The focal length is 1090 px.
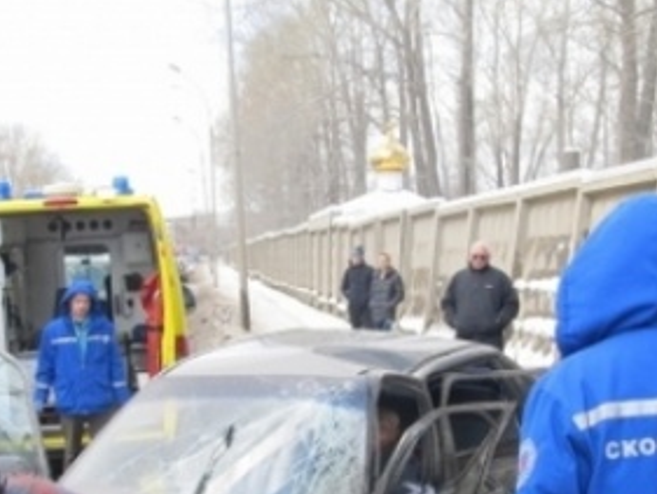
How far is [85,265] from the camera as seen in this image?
1181 centimetres

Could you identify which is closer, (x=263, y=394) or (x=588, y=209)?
(x=263, y=394)

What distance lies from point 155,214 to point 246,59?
1672 inches

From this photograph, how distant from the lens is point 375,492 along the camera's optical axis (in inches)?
185

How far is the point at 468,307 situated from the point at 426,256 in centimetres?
808

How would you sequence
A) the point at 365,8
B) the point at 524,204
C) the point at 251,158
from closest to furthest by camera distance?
the point at 524,204
the point at 365,8
the point at 251,158

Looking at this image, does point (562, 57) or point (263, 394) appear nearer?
point (263, 394)

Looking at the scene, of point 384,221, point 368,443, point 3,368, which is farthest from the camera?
point 384,221

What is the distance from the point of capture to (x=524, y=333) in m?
13.4

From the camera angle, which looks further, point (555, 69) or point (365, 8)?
point (555, 69)

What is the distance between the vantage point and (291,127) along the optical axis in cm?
5470

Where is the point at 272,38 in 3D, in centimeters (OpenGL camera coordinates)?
(-215, 811, -4266)

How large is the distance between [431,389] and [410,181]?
119 feet

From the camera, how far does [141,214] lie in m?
10.6

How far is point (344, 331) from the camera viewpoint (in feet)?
21.6

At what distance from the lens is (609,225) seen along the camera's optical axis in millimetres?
2420

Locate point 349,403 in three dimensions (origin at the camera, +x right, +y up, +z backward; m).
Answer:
(0.10, -0.72, -5.03)

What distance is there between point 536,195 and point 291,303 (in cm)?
1713

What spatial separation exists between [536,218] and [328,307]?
16.9 m

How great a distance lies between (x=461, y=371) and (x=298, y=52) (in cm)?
3421

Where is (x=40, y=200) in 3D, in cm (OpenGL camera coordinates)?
(-243, 40, -948)

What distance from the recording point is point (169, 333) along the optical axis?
8.78 m

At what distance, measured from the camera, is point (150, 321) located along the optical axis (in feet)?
33.8
